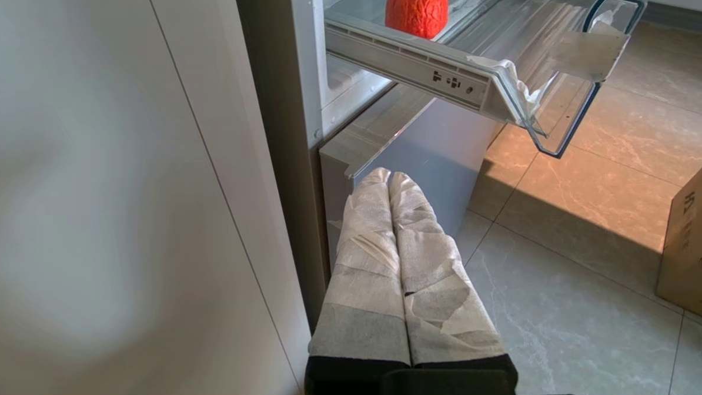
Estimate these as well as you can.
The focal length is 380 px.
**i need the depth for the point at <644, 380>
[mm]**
992 millimeters.

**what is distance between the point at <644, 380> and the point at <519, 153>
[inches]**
33.8 inches.

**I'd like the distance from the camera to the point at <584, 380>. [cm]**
99.2 centimeters.

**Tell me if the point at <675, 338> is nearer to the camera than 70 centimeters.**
No.

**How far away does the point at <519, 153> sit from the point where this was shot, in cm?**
152.8 centimeters.

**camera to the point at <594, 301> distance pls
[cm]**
113.1 centimeters.

